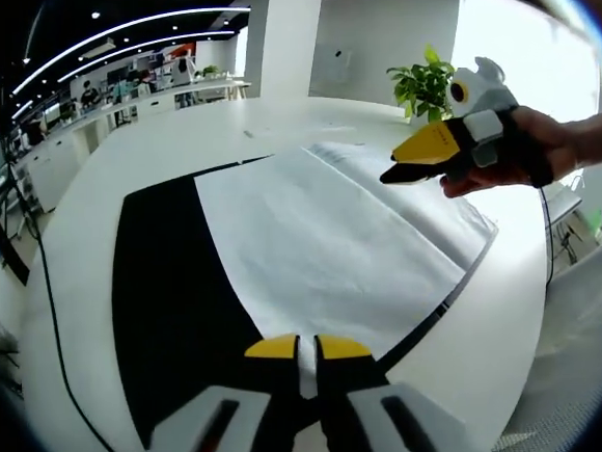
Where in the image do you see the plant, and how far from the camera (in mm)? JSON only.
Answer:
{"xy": [426, 83], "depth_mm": 604}

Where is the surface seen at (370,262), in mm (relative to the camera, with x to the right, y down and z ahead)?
(59, 31, 179)

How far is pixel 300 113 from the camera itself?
0.634m

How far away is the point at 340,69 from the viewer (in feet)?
8.534

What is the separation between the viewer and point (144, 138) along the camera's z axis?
1.446ft

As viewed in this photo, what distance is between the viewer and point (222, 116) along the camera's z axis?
57.0 centimetres

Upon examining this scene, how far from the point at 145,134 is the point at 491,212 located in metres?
0.853

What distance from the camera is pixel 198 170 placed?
295mm

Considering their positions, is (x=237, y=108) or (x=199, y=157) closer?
(x=199, y=157)

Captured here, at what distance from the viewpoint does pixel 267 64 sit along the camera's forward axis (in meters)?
2.142

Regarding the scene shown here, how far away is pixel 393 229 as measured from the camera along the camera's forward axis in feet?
0.695

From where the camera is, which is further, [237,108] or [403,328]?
[237,108]

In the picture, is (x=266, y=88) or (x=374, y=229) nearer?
(x=374, y=229)

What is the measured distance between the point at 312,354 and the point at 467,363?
126 mm

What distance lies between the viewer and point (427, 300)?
152 mm

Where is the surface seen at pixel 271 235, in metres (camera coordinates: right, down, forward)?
(-0.027, 0.008, 0.199)

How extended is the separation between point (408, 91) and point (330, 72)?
2781mm

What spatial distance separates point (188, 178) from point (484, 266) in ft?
1.323
